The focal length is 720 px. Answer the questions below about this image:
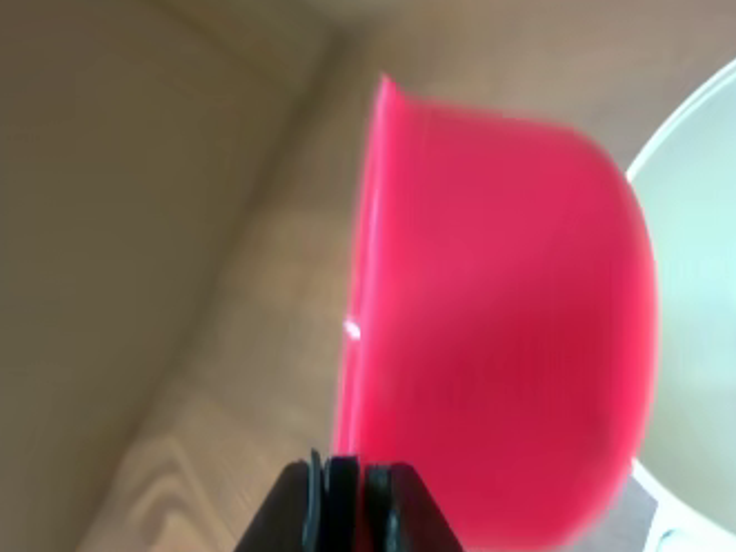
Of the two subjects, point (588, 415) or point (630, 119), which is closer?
point (588, 415)

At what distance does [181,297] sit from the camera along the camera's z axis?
88.0 centimetres

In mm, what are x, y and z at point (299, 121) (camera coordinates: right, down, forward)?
(-89, -200, 920)

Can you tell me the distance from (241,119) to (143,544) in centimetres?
49.3

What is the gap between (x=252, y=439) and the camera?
0.642m

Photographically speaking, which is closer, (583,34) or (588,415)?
(588,415)

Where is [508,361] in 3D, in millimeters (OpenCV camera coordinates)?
(22, 13, 113)

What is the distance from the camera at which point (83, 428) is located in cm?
84.4

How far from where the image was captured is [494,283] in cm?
11.5

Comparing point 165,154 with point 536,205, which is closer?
point 536,205

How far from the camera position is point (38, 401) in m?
0.815

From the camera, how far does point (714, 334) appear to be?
265mm

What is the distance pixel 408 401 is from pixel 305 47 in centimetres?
86.7

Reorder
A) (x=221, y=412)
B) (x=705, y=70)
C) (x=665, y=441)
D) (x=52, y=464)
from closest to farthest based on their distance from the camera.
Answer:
1. (x=665, y=441)
2. (x=705, y=70)
3. (x=221, y=412)
4. (x=52, y=464)

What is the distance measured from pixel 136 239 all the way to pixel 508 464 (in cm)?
79.3

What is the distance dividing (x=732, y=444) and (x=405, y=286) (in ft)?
0.599

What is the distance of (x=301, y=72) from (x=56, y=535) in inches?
24.83

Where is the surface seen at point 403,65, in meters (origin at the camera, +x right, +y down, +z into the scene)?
(0.037, -0.224, 0.757)

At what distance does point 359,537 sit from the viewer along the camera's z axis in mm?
86

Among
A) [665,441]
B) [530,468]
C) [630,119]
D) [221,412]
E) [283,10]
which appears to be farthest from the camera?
[283,10]

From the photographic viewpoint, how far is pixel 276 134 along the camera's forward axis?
91.2cm

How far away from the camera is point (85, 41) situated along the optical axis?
0.788 meters

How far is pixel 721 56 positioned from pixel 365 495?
399mm
